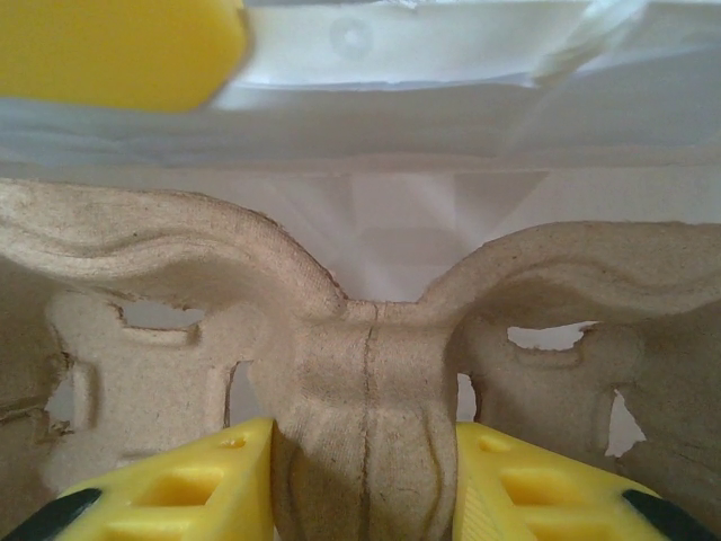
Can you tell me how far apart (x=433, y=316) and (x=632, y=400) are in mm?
70

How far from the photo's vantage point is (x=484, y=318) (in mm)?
104

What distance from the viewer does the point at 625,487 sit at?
0.064m

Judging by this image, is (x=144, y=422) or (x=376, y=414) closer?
(x=376, y=414)

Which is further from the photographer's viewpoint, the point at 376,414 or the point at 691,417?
the point at 691,417

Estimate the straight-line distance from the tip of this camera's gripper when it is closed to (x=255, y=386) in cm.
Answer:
2.7

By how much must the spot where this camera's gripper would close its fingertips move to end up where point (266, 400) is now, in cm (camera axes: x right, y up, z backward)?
(-2.1, 0.8, -0.2)

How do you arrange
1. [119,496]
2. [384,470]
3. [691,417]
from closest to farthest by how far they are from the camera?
[119,496], [384,470], [691,417]

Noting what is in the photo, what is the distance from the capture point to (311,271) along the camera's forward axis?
8.5 centimetres

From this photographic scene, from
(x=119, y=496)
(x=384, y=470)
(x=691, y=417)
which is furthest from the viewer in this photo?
(x=691, y=417)

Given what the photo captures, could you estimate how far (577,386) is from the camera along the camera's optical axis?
10.4 cm

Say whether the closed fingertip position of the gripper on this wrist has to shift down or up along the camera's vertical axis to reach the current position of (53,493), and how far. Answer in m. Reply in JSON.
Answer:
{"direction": "down", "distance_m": 0.019}

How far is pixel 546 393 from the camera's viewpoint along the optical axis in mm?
103

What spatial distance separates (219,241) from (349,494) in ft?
0.176

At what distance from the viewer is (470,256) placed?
0.086 meters

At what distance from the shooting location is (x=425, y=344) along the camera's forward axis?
0.283 feet

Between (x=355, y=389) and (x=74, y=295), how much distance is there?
72mm

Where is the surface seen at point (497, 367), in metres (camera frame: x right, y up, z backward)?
(0.032, -0.022, -0.103)

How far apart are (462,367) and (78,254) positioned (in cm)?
8.3

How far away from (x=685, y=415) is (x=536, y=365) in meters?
0.041

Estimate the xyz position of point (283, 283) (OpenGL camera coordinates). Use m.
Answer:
(-0.015, -0.002, -0.084)

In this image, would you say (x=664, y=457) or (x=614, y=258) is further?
(x=664, y=457)

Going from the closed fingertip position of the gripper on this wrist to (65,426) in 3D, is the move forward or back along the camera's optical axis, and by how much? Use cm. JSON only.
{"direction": "forward", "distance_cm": 2.0}

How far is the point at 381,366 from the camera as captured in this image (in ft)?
0.276

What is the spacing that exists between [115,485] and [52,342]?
0.063m

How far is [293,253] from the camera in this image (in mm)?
85

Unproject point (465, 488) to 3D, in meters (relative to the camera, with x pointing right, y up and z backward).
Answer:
(0.018, -0.036, -0.074)
